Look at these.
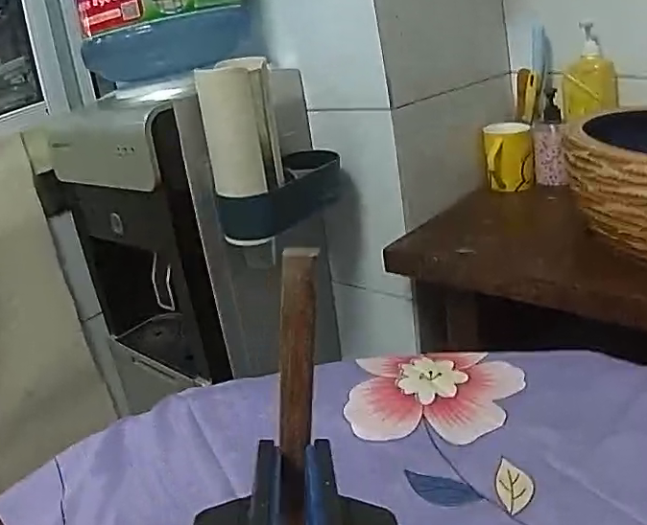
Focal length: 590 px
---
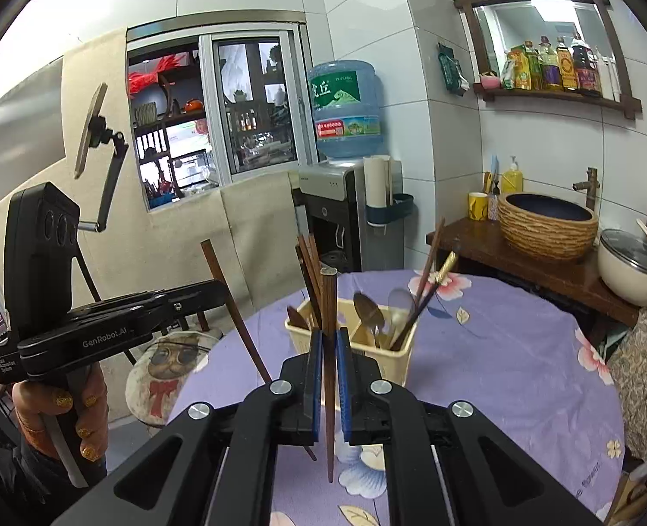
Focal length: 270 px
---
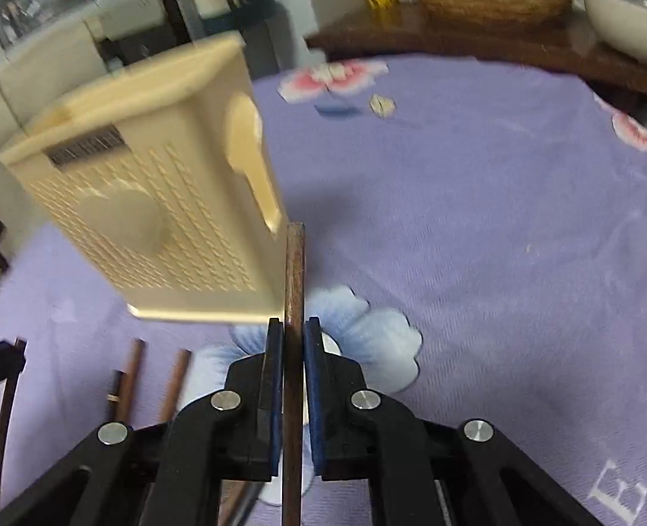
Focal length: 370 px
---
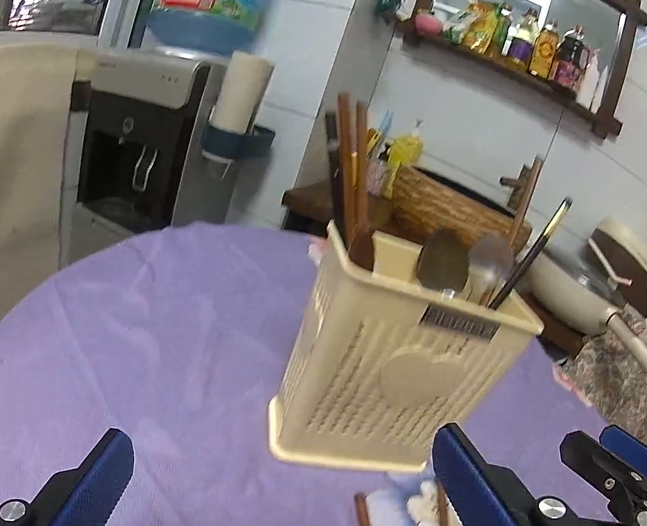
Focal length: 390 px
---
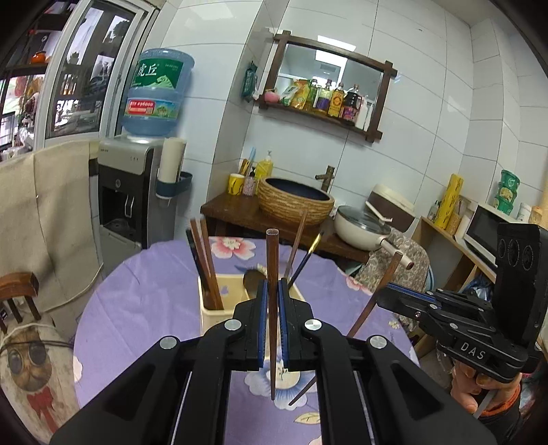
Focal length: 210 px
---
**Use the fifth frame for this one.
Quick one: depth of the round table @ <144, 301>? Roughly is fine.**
Estimated at 36 cm.

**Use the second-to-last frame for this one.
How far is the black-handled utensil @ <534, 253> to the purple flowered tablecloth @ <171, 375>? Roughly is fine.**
Somewhere around 29 cm.

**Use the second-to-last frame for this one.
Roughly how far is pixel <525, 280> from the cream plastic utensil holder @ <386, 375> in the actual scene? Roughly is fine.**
Estimated: 89 cm.

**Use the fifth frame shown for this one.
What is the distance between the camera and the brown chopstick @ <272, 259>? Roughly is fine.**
Roughly 12 cm.

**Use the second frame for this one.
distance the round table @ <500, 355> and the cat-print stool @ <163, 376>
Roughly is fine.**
Best guess: 76 cm.

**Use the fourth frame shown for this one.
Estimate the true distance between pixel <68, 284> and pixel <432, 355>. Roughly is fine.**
That's roughly 34 cm.

